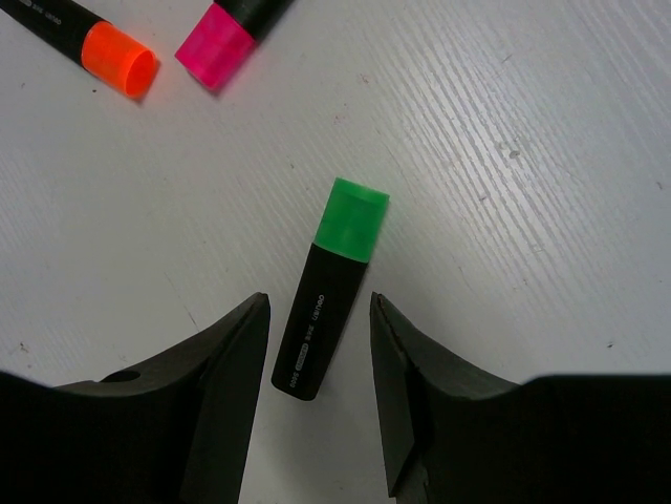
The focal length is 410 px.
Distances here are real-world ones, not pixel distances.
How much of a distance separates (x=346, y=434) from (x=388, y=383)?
11.8 centimetres

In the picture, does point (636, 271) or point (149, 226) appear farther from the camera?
point (149, 226)

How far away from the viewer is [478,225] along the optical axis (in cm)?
18.2

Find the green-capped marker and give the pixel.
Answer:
(334, 284)

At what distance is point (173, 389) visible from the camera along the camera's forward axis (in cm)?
6.6

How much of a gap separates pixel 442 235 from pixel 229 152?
0.115 metres

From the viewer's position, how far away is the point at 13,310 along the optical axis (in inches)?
9.89

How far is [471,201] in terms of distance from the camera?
0.599 feet

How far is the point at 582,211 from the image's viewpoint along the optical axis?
0.172 metres

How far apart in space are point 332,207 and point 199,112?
0.300ft

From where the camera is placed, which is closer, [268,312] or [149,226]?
[268,312]

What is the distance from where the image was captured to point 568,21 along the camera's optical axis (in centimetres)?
16.9

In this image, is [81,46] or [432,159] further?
[81,46]

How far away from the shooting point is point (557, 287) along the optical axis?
176mm

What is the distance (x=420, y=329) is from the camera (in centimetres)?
19.1

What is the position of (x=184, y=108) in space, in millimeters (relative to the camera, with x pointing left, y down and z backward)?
(80, -79, -215)

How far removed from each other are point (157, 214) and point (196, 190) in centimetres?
2.7

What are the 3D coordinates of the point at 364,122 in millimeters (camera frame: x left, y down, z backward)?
(-13, -64, -192)
